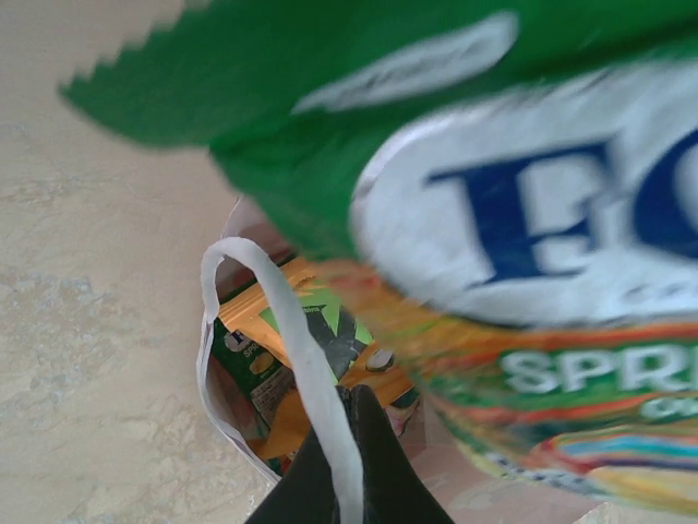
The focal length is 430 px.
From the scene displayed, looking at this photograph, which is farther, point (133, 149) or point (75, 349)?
point (133, 149)

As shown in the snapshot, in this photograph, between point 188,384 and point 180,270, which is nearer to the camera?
point 188,384

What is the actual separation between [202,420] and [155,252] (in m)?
0.16

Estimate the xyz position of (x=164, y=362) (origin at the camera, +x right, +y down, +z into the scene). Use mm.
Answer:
(-157, 90, 368)

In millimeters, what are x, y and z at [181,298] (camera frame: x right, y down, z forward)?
(-149, 36, 387)

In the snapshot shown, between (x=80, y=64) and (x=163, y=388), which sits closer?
(x=163, y=388)

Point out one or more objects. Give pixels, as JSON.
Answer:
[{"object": "white handle", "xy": [286, 322]}]

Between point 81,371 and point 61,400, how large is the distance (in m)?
0.03

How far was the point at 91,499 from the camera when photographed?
1.067ft

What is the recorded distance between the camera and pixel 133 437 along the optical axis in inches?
13.59

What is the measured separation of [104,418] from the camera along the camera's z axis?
13.49 inches

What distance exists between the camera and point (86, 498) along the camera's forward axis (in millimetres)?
325

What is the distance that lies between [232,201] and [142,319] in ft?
0.46

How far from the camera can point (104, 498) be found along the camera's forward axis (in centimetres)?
32.8

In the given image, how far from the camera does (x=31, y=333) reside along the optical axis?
34.5 cm

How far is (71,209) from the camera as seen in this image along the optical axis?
1.251 ft

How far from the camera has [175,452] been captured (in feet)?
1.15

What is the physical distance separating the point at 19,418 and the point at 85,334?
75 millimetres
